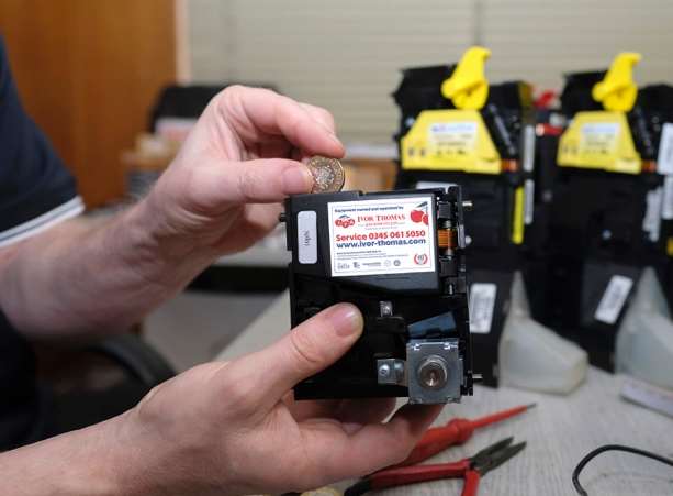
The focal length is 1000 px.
From the image, the width of the black plastic housing at <374, 291> is estimated at 4.2 in.
The real-world width of the coin acceptor at <385, 289> is close to 4.3 in.
The photo places the red screwdriver at <455, 434> at a depth of 27.3 in.
The actual length of the yellow plastic lever at <469, 80> is close to 2.0 in.
Comparing how far the black plastic housing at <374, 291> and the yellow plastic lever at <469, 80> are from the camera, the farther is the yellow plastic lever.
Going straight from the red screwdriver at <455, 434> to the black plastic housing at <374, 291> covers 6.1 in.
In this image, the depth of the coin acceptor at <385, 289> is roughly 23.3 in.
